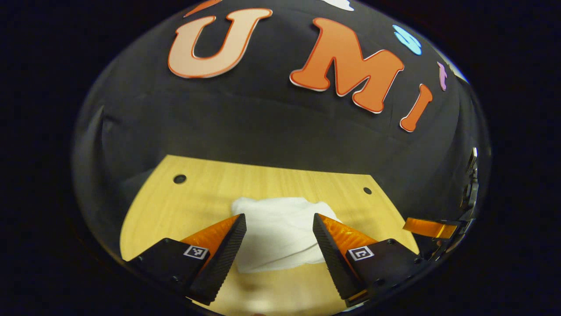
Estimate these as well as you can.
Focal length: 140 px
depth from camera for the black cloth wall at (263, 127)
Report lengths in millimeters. 379 millimeters
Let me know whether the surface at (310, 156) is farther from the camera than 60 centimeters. no
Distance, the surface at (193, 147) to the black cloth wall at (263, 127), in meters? 0.250 meters
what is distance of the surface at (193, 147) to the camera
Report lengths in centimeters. 40.1 centimeters
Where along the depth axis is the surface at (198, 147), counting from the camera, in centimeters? 40.4 centimeters
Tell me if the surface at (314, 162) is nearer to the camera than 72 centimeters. yes
